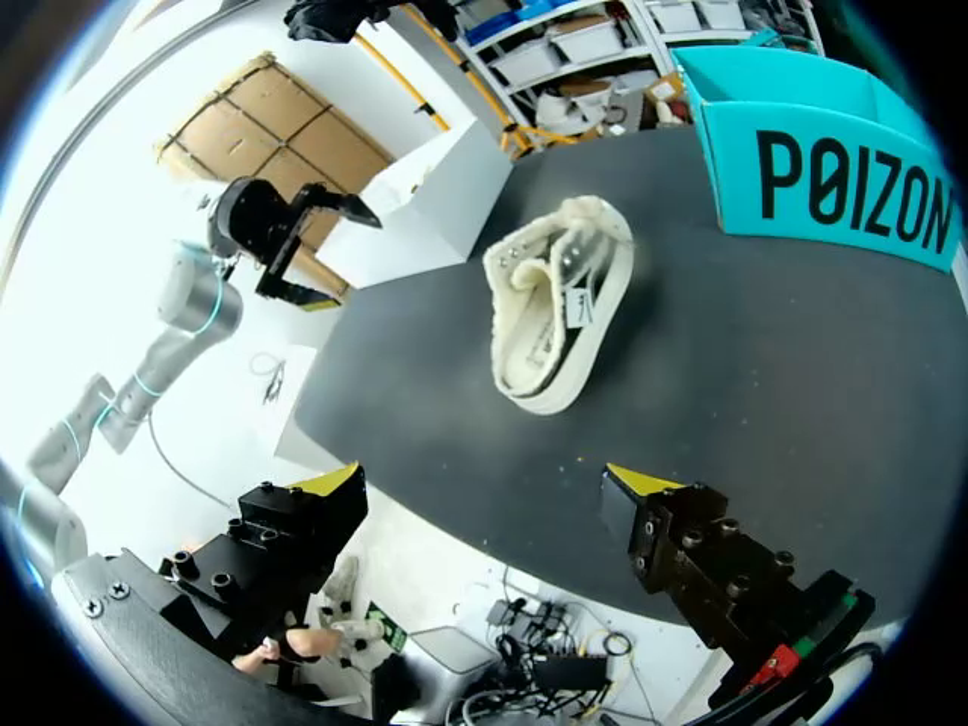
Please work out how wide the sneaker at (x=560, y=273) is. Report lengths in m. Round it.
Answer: 0.13 m wide.
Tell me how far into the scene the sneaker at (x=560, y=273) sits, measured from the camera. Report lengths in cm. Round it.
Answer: Approximately 25 cm.
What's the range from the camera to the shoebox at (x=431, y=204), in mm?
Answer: About 440 mm from the camera.
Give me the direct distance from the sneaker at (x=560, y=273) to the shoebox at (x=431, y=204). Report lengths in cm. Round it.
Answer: Approximately 29 cm.
